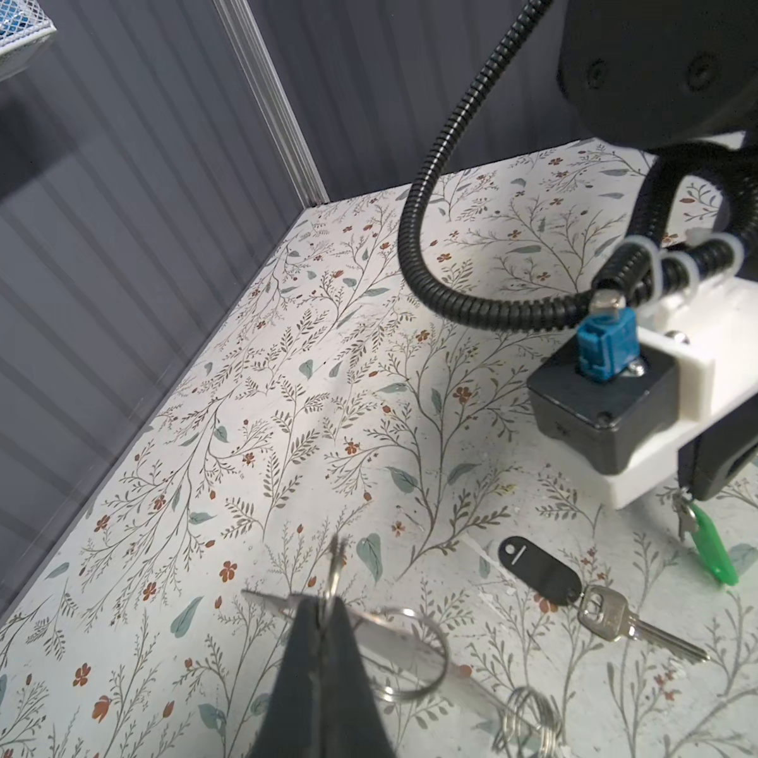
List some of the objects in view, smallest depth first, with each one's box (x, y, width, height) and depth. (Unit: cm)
1. silver key: [578, 585, 132, 78], 23.2 cm
2. black key fob: [498, 536, 85, 70], 25.1 cm

